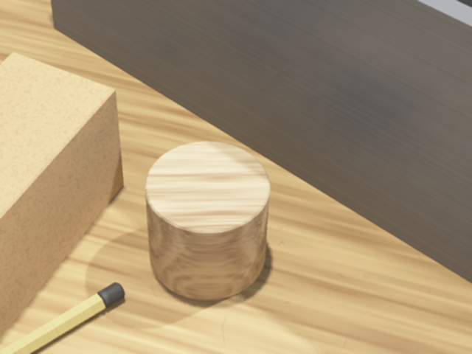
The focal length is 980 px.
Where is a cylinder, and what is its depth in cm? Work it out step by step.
Position in the image: (207, 219)
Opposite edges: (207, 141), (207, 299)
Size in pixels = 299 - 141 = 158 px
True size ~ 6.4 cm
Distance = focal length * true size / size in pixels = 980 * 6.4 / 158 = 39.7 cm
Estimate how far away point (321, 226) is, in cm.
42.9
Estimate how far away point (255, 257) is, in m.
0.395
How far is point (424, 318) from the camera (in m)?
0.396
